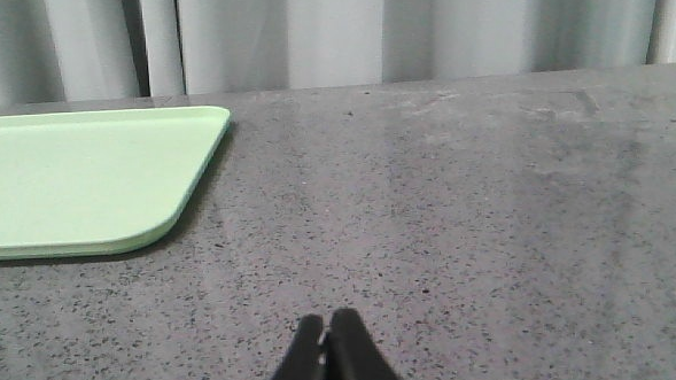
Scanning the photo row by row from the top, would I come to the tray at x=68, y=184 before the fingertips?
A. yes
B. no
A
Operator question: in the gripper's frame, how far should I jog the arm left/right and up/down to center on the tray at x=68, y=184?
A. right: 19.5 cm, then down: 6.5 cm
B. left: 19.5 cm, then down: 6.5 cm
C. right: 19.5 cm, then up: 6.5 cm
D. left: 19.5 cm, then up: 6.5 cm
B
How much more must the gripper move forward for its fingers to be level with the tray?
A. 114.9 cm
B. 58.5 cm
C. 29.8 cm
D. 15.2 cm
C
